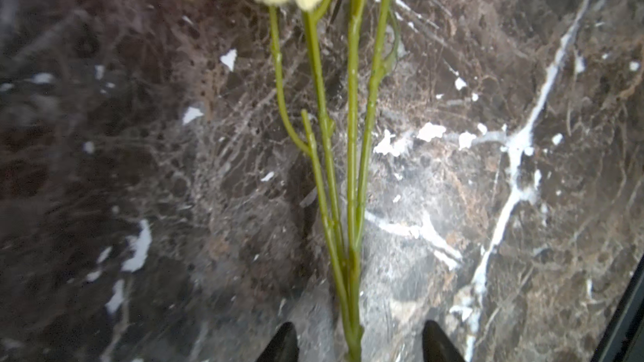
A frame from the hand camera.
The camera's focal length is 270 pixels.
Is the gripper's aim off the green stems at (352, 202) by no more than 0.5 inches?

no

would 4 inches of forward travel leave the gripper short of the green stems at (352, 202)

no

